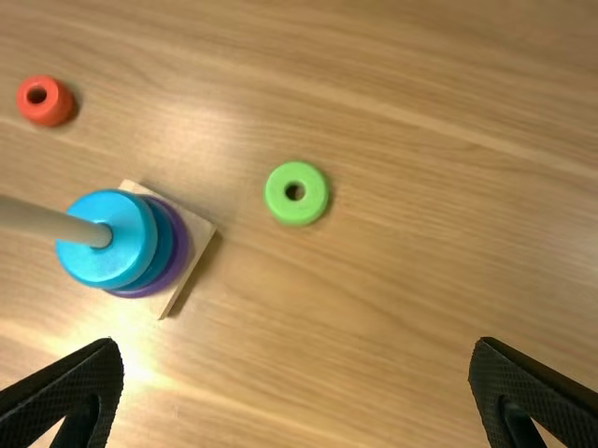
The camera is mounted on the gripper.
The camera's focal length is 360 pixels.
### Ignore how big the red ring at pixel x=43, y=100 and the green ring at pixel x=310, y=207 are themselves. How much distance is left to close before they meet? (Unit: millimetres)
approx. 185mm

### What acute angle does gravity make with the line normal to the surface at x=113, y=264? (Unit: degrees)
approx. 2 deg

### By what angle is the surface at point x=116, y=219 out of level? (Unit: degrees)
approx. 3 deg

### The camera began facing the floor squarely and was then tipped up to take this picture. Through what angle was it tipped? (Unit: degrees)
approx. 10 deg

